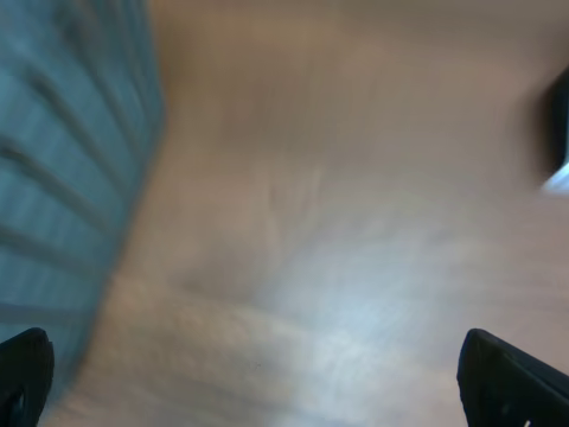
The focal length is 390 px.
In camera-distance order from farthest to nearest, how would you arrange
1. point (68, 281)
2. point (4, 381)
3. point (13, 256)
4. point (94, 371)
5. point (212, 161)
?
point (212, 161) → point (94, 371) → point (68, 281) → point (13, 256) → point (4, 381)

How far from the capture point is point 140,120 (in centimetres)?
33.6

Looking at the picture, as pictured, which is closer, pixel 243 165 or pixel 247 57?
pixel 243 165

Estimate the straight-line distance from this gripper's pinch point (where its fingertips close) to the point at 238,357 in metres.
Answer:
0.283

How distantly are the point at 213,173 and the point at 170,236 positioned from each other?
8.2 centimetres

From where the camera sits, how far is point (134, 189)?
0.374 metres

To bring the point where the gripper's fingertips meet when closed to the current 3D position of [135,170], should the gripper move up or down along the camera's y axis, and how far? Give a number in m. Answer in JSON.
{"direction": "up", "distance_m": 0.076}

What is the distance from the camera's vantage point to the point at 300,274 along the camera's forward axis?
1.262ft

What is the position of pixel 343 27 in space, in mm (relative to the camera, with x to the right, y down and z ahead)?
(71, -229, 481)

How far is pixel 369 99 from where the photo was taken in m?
0.452

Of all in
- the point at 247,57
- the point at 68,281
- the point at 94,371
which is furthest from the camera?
the point at 247,57

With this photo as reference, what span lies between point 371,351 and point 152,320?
210mm

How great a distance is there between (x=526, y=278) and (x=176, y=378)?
1.157 feet

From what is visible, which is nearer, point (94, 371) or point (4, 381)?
point (4, 381)

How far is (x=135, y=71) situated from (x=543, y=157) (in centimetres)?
42.6

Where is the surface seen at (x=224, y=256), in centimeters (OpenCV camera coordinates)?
(-6.1, 4.4, 38.5)

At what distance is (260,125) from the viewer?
434 millimetres

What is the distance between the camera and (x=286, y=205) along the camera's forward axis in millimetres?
406

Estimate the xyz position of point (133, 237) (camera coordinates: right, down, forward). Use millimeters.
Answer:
(-156, 25, 384)

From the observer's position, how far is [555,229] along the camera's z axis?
1.360 feet

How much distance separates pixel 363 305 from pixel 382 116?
0.693 feet

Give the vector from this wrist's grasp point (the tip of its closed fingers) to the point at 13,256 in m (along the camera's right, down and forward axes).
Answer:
(-0.156, -0.008, 0.126)

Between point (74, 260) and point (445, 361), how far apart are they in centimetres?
33.8

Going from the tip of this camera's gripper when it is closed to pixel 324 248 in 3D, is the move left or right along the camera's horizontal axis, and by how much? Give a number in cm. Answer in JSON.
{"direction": "right", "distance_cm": 4.9}

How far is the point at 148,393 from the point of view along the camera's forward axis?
13.46 inches

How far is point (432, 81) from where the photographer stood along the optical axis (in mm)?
463

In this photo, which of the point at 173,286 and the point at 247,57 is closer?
the point at 173,286
